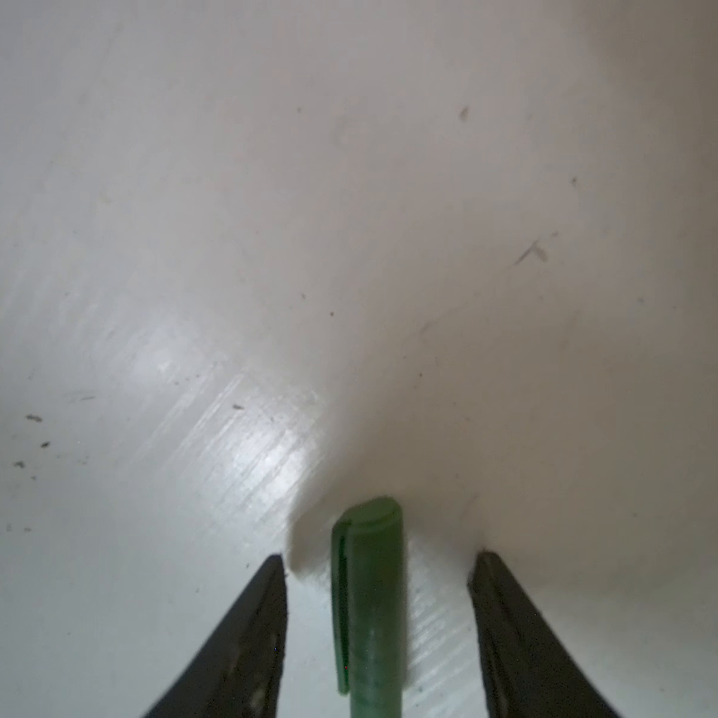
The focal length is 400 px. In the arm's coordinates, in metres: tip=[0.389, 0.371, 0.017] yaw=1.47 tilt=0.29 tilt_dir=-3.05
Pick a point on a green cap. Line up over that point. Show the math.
Green cap: at (371, 609)
Spot straight below the gripper: (376, 578)
Error right in the image ≈ -0.001 m
Error up in the image ≈ -0.005 m
Image right, in the arm's axes = (cos(yaw), sin(yaw)) = (cos(1.47), sin(1.47)) = (0.101, 0.995)
Image up, in the arm's axes = (-sin(yaw), cos(yaw)) = (-0.995, 0.101)
Move = error right × image right + error up × image up = -0.001 × (0.101, 0.995) + (-0.005) × (-0.995, 0.101) = (0.005, -0.002) m
New position = tip + move = (0.389, 0.371) + (0.005, -0.002) = (0.394, 0.369) m
Length of the move = √(0.005² + (-0.002)²) = 0.005 m
Lined up already (within 0.02 m)? 0.005 < 0.02, so yes
